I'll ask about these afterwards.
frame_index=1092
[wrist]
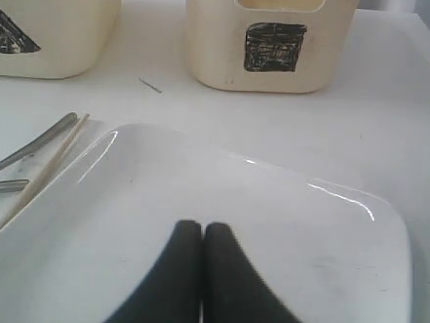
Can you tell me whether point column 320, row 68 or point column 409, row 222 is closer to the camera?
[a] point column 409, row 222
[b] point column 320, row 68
[a]
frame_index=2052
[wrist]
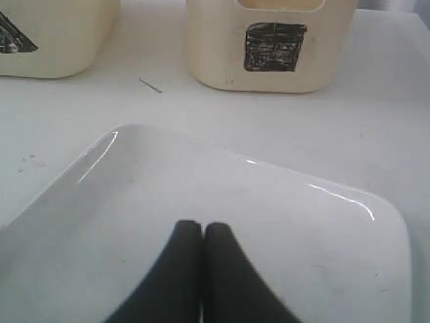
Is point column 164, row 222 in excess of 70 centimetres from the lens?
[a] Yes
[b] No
[b]
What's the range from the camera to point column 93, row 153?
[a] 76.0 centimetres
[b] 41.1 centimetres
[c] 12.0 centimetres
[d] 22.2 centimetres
[b]
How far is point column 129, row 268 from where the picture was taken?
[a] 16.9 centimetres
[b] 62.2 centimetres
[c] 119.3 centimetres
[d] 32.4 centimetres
[d]
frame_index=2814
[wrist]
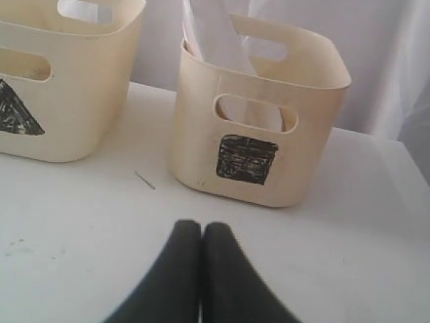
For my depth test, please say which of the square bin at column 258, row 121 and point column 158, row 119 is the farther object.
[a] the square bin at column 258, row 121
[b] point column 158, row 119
[b]
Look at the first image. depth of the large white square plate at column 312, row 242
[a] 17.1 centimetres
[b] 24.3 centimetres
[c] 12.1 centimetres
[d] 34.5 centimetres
[d]
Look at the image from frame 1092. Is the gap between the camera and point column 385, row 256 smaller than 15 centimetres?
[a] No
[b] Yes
[a]
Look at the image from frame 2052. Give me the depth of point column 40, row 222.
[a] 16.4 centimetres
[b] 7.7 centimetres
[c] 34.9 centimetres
[c]
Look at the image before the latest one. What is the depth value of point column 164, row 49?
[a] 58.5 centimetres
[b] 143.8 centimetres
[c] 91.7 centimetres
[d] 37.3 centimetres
[a]
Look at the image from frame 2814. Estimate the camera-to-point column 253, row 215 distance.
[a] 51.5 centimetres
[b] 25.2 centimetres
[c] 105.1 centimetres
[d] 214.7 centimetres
[a]
